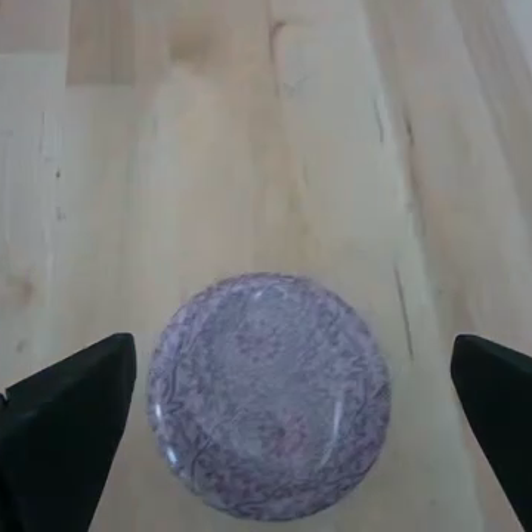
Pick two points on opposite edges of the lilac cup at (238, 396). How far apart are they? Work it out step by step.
True span: about 6.0 cm
Opposite edges: (148, 396), (390, 396)
Span in the image = 390 - 148 = 242 px
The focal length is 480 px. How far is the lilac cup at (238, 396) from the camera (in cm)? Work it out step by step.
Depth = focal length * true span / span in the image = 480 * 6.0 / 242 = 11.9 cm
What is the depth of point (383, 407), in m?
0.117
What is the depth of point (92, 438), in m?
0.084
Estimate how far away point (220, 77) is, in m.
0.203
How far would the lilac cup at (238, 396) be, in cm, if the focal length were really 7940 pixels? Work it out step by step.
Depth = focal length * true span / span in the image = 7940 * 6.0 / 242 = 196.9 cm
